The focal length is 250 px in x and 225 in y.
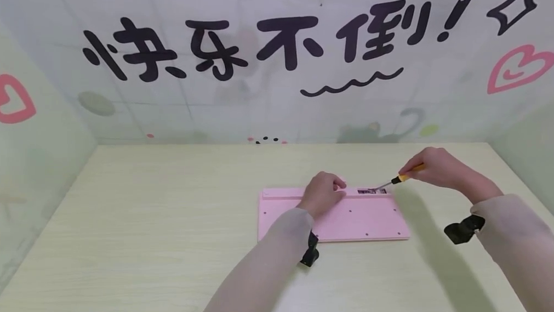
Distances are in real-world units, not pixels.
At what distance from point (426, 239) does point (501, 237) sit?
179mm

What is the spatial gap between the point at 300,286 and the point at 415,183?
32.6 cm

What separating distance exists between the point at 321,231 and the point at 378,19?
0.395 metres

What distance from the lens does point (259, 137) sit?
619mm

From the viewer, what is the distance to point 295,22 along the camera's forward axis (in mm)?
392

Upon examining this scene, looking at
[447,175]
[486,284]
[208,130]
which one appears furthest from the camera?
[208,130]

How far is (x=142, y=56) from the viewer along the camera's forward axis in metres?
0.437

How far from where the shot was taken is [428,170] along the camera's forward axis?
379mm

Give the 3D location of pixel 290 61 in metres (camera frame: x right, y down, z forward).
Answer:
(0.025, -0.181, 0.445)

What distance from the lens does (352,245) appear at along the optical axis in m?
0.451

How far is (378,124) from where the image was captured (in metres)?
0.589

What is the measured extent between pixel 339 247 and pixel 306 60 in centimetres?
37.1

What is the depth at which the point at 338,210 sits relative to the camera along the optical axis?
19.07 inches

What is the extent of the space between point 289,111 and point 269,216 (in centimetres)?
24.5

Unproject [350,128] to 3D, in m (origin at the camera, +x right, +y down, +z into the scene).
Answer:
(0.174, -0.073, 0.595)

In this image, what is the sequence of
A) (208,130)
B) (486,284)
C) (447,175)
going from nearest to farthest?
1. (447,175)
2. (486,284)
3. (208,130)

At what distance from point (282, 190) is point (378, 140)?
0.292 metres

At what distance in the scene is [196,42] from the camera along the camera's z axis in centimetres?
41.5

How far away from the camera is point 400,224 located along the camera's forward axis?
0.466m

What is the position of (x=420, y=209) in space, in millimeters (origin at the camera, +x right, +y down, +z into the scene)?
(284, 117, 486)

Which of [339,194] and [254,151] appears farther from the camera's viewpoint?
[254,151]

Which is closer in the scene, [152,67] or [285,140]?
[152,67]

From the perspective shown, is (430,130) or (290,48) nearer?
(290,48)
